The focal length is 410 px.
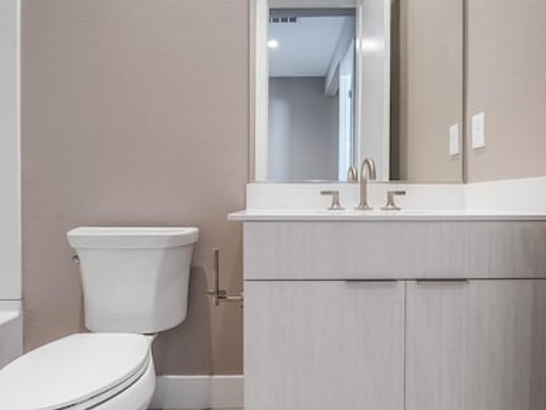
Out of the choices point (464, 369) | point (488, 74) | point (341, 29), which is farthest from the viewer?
point (341, 29)

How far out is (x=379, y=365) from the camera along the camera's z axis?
0.98 meters

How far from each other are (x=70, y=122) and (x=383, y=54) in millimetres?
1242

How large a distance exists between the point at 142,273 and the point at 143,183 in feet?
1.28

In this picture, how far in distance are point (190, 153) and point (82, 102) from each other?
0.46 metres

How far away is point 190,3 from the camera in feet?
5.32

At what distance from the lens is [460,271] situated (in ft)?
3.24

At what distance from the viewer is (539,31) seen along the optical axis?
1103mm

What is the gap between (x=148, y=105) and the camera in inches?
64.5

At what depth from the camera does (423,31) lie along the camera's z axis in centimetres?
158

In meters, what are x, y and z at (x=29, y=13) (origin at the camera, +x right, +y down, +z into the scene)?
(-0.93, -0.73, 1.64)

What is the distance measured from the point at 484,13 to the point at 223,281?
1343 millimetres

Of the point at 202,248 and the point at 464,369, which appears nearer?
the point at 464,369

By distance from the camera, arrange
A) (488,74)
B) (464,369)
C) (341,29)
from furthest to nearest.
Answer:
(341,29) > (488,74) > (464,369)

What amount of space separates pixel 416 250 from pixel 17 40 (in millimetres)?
1648

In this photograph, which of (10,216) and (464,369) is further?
(10,216)

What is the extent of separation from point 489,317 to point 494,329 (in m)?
0.03

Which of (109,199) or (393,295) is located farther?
(109,199)

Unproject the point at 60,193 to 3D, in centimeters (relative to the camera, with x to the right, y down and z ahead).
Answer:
(-82, -4, 165)

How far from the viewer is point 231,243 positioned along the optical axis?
163cm

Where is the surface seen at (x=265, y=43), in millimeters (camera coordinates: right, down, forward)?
(-24, -619, 1598)

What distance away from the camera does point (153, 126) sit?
5.36ft

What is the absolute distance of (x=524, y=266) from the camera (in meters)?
0.98
